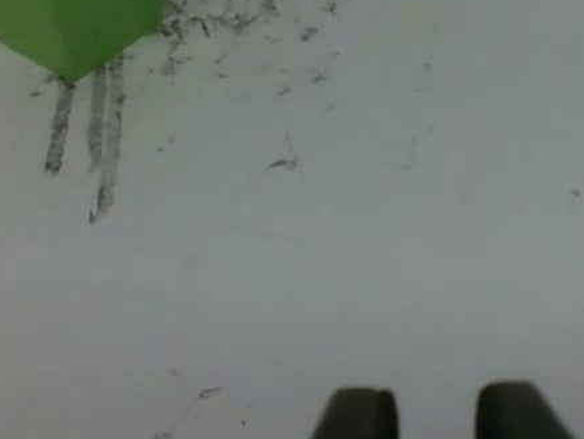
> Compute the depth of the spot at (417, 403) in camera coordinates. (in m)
Looks like 0.228 metres.
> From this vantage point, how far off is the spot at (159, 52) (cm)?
The spot at (159, 52) sits about 30.4 centimetres away.
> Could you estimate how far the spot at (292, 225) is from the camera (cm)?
Maybe 26.1 centimetres.
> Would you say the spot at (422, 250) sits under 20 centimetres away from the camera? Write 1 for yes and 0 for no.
0
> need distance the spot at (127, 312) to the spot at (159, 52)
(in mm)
It comes to 82 millimetres.
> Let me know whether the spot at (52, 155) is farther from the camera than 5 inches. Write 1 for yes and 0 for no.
1
